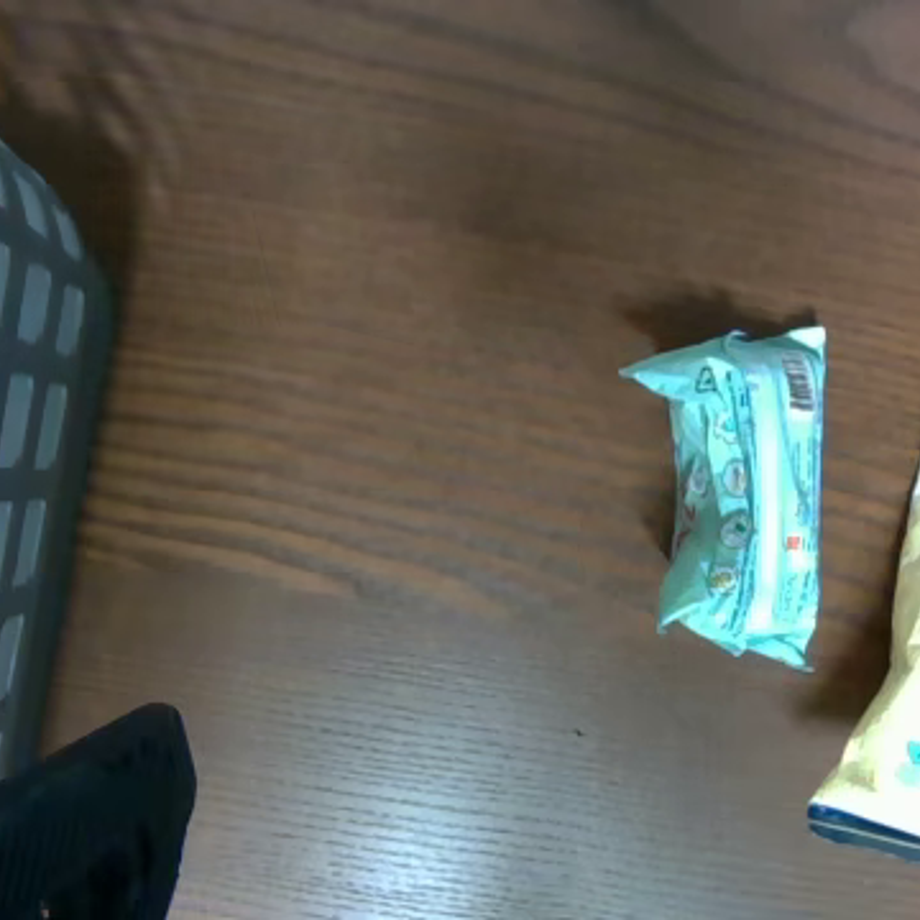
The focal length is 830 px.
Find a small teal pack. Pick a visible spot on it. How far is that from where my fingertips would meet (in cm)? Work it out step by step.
Where the fingertips would meet: at (575, 755), depth ≈ 9.5 cm
Small teal pack: at (739, 384), depth ≈ 28.1 cm
Ahead = object depth − fingertip depth = 28.1 − 9.5 = 18.6 cm
Right of the fingertips ≈ 5.3 cm
Down from the fingertips ≈ -6.0 cm
Distance = √(ahead² + right² + down²) = √(18.6² + 5.3² + (-6.0)²) = 20.2 cm
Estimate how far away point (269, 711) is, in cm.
30.7
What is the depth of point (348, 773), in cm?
30.7
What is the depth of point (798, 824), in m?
0.316
